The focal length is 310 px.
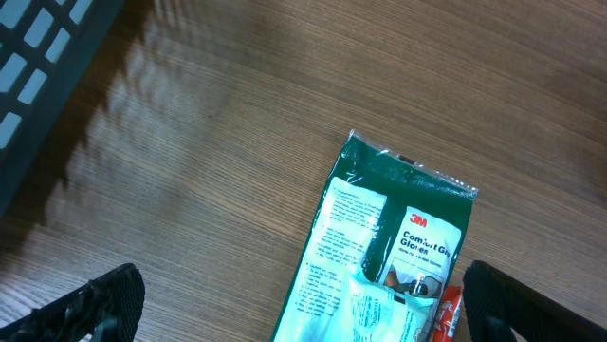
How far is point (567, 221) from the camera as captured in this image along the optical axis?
0.984 ft

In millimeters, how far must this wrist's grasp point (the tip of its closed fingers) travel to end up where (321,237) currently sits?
167

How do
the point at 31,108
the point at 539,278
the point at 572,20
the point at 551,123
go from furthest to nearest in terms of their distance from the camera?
the point at 572,20, the point at 551,123, the point at 539,278, the point at 31,108

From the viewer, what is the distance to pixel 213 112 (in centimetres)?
28.8

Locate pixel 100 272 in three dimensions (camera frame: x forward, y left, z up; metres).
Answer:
(0.256, 0.172, -0.084)

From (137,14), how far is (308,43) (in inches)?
6.72

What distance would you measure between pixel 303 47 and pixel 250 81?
0.064 metres

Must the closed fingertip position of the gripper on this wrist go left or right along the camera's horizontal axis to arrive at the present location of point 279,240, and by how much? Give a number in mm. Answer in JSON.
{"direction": "left", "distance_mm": 22}

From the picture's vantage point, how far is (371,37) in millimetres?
317

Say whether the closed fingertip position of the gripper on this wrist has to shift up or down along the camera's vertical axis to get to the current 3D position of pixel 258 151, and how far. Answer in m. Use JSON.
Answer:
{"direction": "up", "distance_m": 0.053}

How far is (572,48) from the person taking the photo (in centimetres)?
33.5

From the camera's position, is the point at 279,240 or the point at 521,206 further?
the point at 521,206

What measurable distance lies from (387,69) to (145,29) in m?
0.242

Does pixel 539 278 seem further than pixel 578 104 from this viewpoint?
No

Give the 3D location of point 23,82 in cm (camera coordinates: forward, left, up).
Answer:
(22.7, 21.0, 6.7)

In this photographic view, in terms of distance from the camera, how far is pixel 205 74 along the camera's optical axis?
0.965ft

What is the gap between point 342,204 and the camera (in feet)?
0.881

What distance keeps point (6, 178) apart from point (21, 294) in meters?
0.096

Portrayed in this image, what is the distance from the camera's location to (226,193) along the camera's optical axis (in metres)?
0.276

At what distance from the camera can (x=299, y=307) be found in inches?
9.69

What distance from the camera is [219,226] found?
271 millimetres

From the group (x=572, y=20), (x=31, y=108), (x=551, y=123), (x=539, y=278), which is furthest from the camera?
(x=572, y=20)

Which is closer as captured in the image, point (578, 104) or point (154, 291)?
point (154, 291)

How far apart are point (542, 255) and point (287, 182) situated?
0.829 ft

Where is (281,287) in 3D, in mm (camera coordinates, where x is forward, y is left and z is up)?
(267, 20, -100)

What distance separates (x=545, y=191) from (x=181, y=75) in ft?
1.229

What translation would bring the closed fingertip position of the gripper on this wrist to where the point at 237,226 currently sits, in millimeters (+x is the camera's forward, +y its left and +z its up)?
(177, 58, -14)
